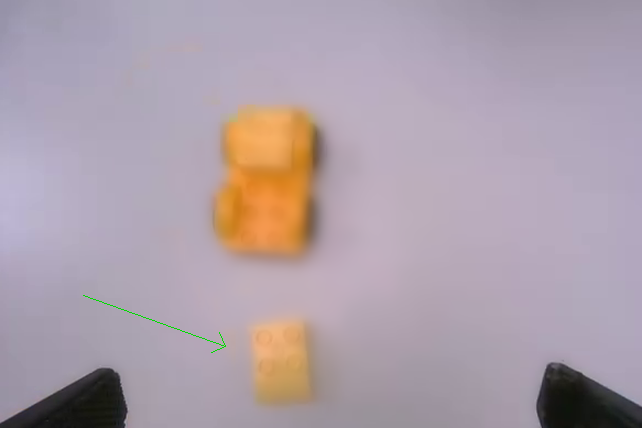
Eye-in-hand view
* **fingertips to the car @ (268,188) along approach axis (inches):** 7.4
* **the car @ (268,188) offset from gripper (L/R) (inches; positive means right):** -1.5
